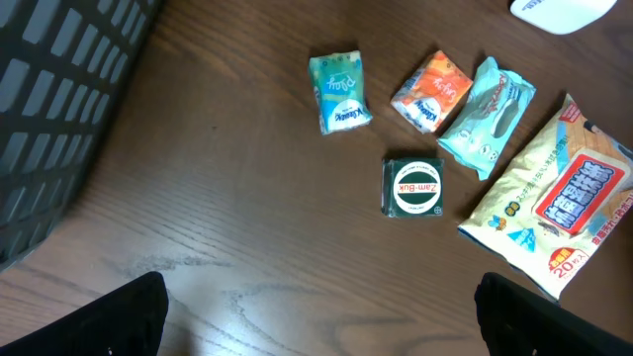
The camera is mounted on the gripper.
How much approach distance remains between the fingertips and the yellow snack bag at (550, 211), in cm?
The yellow snack bag at (550, 211): 22.4 cm.
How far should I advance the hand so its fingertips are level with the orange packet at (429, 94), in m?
About 0.264 m.
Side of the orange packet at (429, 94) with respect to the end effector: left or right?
I'm going with right.
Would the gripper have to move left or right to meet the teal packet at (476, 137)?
Easy: right.
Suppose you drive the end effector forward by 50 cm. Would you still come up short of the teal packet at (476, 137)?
No.
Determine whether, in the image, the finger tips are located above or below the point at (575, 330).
The finger tips appear above the point at (575, 330) in the image.
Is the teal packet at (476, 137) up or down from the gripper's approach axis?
In the tool frame, pointing straight at the teal packet at (476, 137) requires the gripper to move down.
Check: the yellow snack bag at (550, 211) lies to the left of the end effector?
No.
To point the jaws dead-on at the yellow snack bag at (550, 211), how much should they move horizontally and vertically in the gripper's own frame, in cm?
Shift 25.0 cm to the right and 11.1 cm down.
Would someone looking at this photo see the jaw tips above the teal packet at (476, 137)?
No.
